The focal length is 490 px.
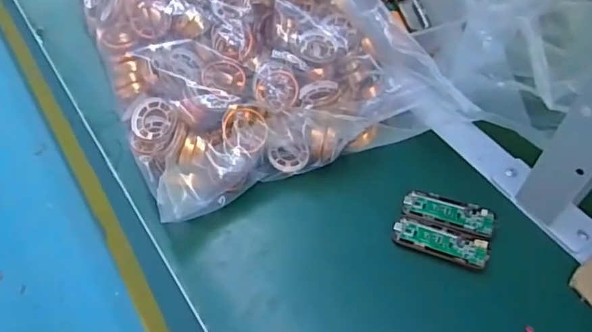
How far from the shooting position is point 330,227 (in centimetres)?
46.4

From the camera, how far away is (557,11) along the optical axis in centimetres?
61.1

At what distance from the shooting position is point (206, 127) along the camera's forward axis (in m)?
0.48

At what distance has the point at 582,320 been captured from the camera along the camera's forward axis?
40.0 cm

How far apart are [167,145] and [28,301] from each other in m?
0.92

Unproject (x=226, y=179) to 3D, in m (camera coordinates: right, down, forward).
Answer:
(-0.064, 0.012, 0.450)

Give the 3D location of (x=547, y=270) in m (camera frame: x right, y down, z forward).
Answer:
(0.218, 0.091, 0.426)

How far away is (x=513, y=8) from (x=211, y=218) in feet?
1.21

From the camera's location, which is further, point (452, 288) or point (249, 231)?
point (249, 231)

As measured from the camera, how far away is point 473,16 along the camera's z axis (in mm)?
521

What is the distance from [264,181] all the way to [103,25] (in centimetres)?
23.7

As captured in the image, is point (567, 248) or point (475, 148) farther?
point (475, 148)

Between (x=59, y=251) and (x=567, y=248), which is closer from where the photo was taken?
(x=567, y=248)

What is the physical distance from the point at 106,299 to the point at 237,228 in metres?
0.80

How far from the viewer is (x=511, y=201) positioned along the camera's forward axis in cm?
46.1

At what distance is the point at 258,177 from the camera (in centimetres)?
48.0

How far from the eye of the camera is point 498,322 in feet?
1.35

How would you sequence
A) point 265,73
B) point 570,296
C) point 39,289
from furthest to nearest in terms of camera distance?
point 39,289 → point 265,73 → point 570,296

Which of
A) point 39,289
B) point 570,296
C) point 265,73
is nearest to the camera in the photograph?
point 570,296

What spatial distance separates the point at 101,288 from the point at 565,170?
104.5cm

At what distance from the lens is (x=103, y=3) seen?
20.60 inches

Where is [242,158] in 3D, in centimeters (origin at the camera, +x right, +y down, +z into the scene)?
(-4.9, -0.7, 45.3)

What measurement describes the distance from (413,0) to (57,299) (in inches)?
39.68
